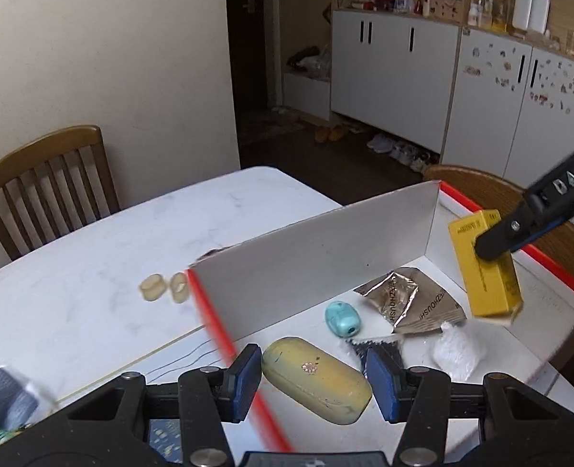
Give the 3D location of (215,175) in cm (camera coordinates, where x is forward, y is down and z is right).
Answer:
(142.7, -23.6, -29.0)

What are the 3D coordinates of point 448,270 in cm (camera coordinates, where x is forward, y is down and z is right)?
(39.4, 4.1, 19.1)

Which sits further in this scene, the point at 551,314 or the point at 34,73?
the point at 34,73

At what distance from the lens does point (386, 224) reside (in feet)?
1.186

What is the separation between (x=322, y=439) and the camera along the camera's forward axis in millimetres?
254

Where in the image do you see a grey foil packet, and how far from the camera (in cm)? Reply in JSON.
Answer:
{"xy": [409, 300], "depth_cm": 31.6}

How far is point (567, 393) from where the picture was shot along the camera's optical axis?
0.831ft

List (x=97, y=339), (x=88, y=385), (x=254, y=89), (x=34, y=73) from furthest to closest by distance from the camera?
(x=254, y=89), (x=34, y=73), (x=97, y=339), (x=88, y=385)

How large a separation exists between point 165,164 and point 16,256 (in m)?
0.633

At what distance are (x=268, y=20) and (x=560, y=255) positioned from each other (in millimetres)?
2949

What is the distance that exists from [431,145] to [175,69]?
1.549m

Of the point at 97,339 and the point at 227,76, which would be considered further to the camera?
the point at 227,76

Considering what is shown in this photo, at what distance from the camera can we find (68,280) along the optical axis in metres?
0.426

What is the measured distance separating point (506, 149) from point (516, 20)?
2.551ft

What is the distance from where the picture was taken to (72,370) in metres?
0.314

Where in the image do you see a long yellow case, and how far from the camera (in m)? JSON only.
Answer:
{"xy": [318, 386], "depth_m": 0.131}

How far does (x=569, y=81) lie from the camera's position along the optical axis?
1.144 meters

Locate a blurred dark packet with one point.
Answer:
[7, 403]

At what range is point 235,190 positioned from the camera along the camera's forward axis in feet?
1.893

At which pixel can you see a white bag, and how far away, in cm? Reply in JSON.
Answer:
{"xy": [457, 355], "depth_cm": 29.0}

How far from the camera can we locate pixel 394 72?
79.06 inches
